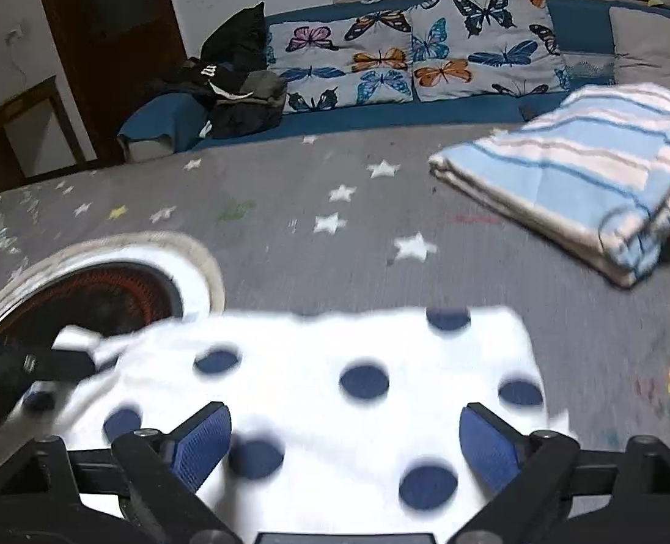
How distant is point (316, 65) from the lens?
1644mm

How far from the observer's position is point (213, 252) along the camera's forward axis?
1.110 feet

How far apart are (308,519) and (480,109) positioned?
1.466 m

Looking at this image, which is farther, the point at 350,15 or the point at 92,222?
the point at 350,15

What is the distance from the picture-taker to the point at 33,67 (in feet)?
7.092

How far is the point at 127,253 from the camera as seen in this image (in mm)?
374

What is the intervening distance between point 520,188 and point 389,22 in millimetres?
1551

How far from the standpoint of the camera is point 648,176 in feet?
0.737

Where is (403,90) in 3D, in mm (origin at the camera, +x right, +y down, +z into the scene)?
(242, -652, 1533)

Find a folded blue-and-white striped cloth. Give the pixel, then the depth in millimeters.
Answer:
[607,170], 247 millimeters

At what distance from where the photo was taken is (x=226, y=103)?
58.34 inches

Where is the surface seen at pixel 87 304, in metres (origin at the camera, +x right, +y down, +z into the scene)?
(-0.197, 0.023, 0.325)

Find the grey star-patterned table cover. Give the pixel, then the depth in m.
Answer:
(283, 219), 0.356 m

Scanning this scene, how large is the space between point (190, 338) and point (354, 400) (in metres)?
0.082

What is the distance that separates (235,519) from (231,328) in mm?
88

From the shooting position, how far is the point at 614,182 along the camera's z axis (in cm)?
23.9

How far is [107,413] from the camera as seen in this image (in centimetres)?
17.6

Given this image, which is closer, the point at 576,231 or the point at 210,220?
the point at 576,231

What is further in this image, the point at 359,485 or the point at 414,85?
the point at 414,85
